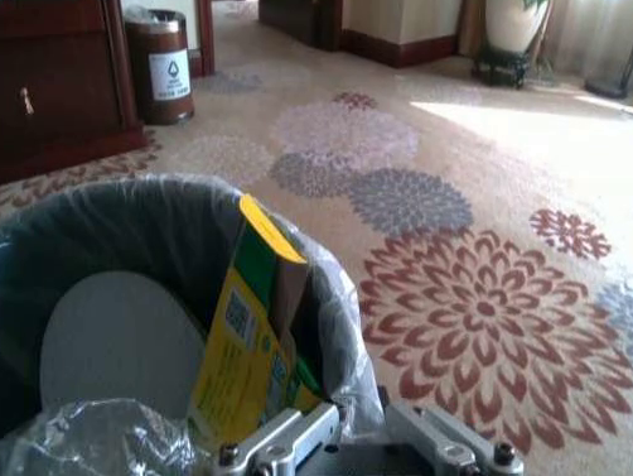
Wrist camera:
1. Tell me by how much the spot at column 245, row 73 is farther from the camera than the spot at column 348, row 150. (in m) No need to be exact.
0.6 m.
2. Give me the range from the camera to the spot at column 455, row 142. (in m) No need to be exact.
1.6 m.
3. I wonder if the spot at column 516, row 408 is further away from the camera than the spot at column 332, row 17. Yes or no?
No.
4. Quick check: how far is the spot at column 348, row 150 from the spot at column 245, row 73? (in m) No need to be exact.
0.9 m.
